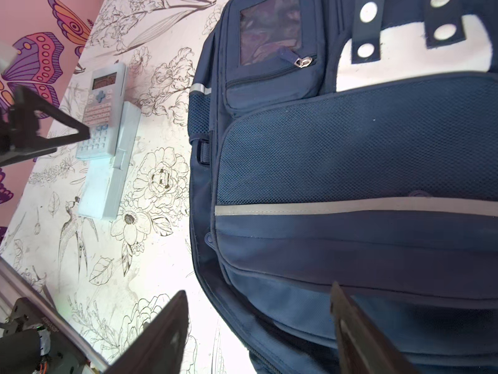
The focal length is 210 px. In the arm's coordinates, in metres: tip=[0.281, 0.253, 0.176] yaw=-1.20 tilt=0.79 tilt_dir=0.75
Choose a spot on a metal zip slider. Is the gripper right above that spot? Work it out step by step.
Metal zip slider: at (288, 55)
Where the gripper would land: (291, 275)
Gap right in the image: about 0.003 m
Gap up in the image: about 0.214 m
Image right, in the arm's axes = (cos(yaw), sin(yaw)) = (cos(-1.20), sin(-1.20)) = (0.362, -0.932)
Image up, in the arm's axes = (-sin(yaw), cos(yaw)) = (0.932, 0.362)
Move = gap right * image right + gap up * image up = 0.003 * (0.362, -0.932) + 0.214 * (0.932, 0.362) = (0.201, 0.075) m
Target = tip + move = (0.281, 0.253) + (0.201, 0.075) = (0.482, 0.328) m
Length of the move = sqrt(0.201^2 + 0.075^2) = 0.215 m
Lined up (within 0.02 m)? 0.215 >= 0.02, so no
